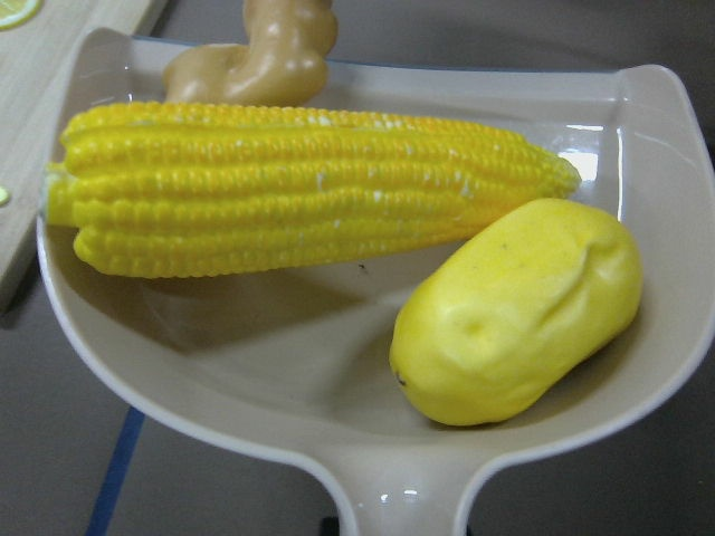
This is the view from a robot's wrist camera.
Operator: how about the spot at pixel 491,151, is it farther than 0.4 meters from the camera
Robot: No.
Operator: Depth check: which is nearer the camera, the spot at pixel 420,508 or the spot at pixel 335,74?
Robot: The spot at pixel 420,508.
Operator: How far is the spot at pixel 639,290 from me, looking through this camera?
Robot: 0.168 meters.
Operator: So which is further, the spot at pixel 247,377 or the spot at pixel 304,249?
Robot: The spot at pixel 247,377.
Operator: I want to know how far the spot at pixel 201,72 is from the camera.
Robot: 0.214 meters.
